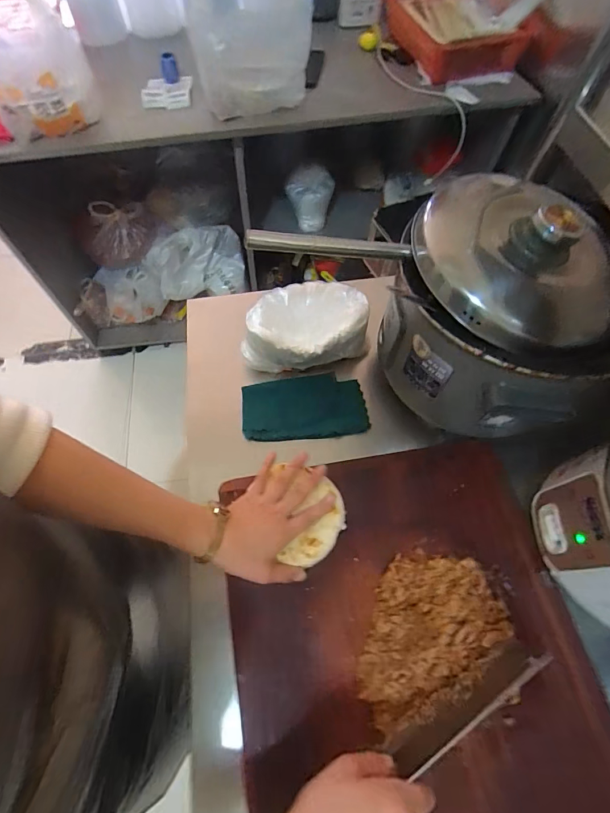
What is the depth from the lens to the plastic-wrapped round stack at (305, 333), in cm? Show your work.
Edge pixels: (245, 327), (367, 327)
True size parallel to the image plane ≈ 19.1 cm
Size in pixels = 367 - 245 = 122 px
Focal length ≈ 390 px
Distance from the camera = focal length · true size / size in pixels = 390 · 19.1 / 122 = 61.1 cm
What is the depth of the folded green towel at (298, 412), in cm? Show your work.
Edge pixels: (241, 414), (365, 402)
True size parallel to the image plane ≈ 19.4 cm
Size in pixels = √((365 - 241)² + (414 - 402)²) = 125 px
Distance from the camera = focal length · true size / size in pixels = 390 · 19.4 / 125 = 60.5 cm
